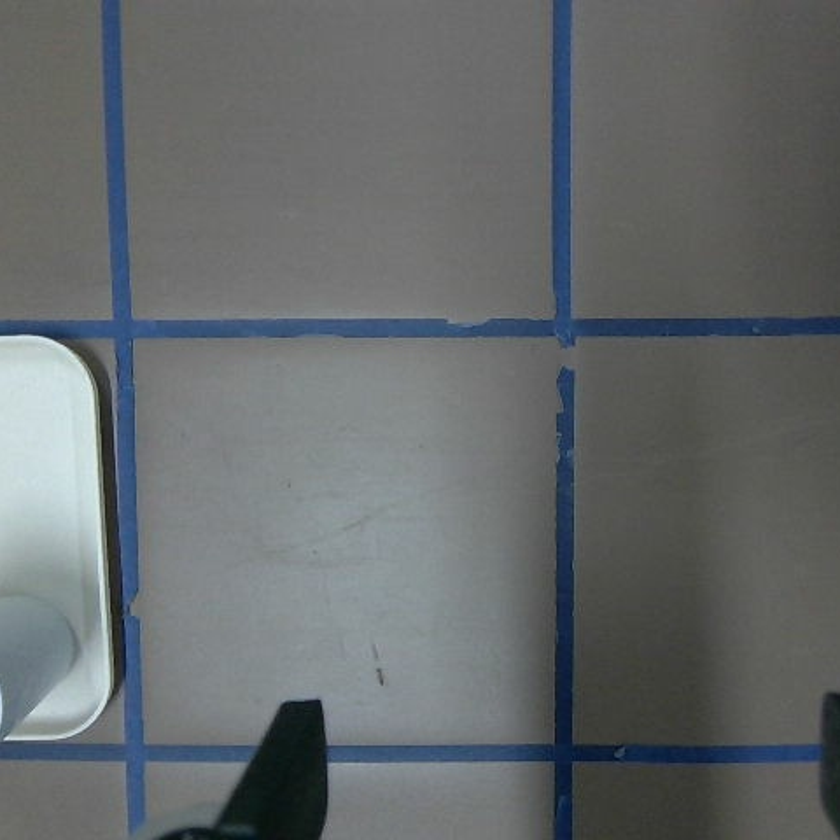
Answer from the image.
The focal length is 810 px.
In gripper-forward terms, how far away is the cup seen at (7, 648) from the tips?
8.8 in
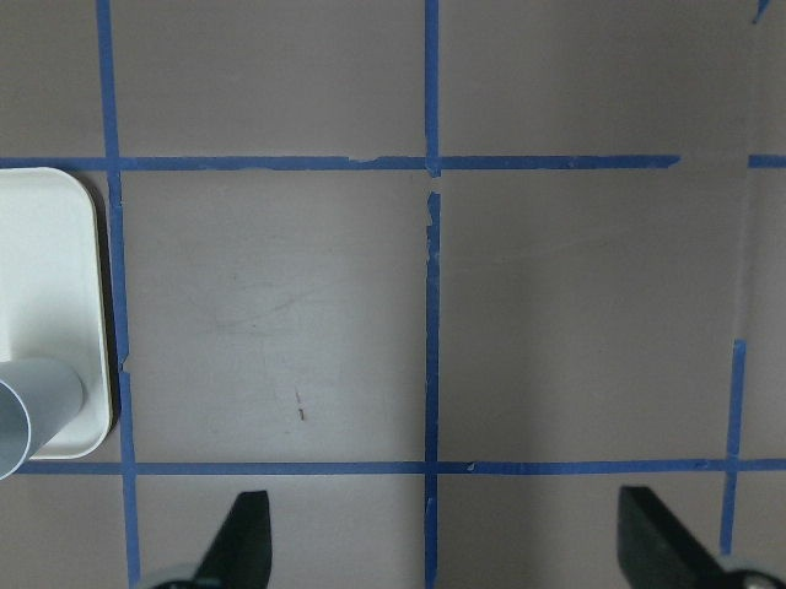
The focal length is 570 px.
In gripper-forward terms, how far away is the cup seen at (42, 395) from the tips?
8.9 in
